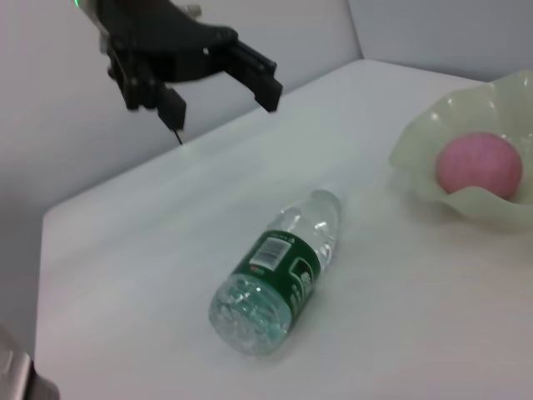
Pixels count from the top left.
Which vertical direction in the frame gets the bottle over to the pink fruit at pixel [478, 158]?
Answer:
up
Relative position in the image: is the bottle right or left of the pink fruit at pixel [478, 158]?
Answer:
left
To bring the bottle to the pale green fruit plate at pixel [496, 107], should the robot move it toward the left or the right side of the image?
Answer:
right
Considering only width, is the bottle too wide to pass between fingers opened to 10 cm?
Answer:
no
